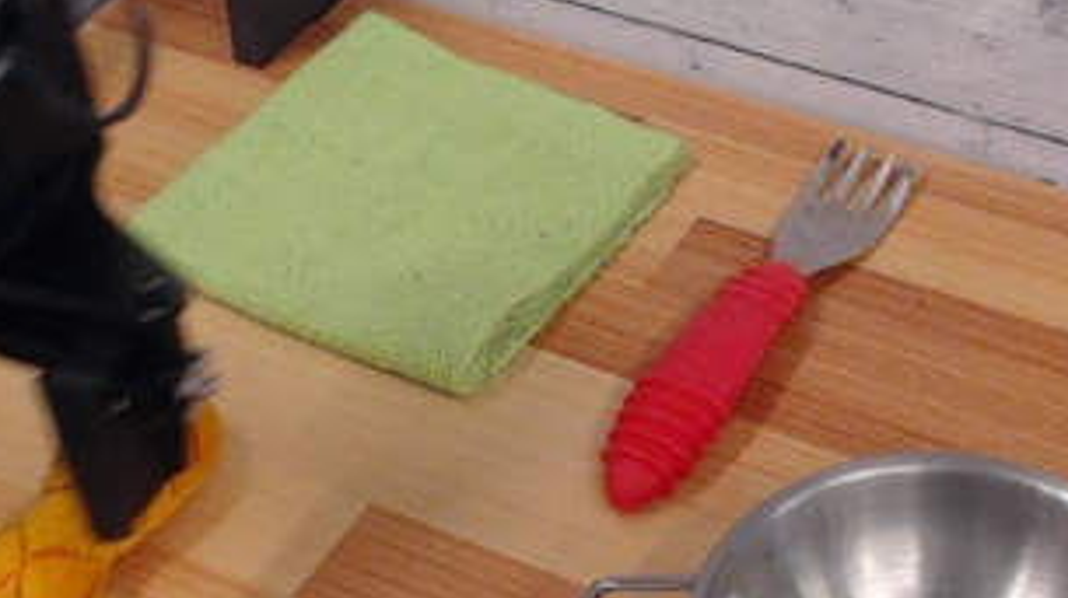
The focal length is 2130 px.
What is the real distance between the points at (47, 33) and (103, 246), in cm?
4.0
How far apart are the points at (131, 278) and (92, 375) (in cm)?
2.0
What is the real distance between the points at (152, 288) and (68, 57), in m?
0.049
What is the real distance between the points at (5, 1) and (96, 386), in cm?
6.9
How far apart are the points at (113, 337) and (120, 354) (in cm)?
0.4
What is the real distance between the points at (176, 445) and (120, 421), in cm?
3.6
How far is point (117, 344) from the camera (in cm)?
38.7
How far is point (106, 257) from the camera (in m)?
0.385
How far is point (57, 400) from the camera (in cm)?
39.2
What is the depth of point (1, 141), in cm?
38.1
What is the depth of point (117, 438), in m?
0.395
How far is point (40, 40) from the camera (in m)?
0.383
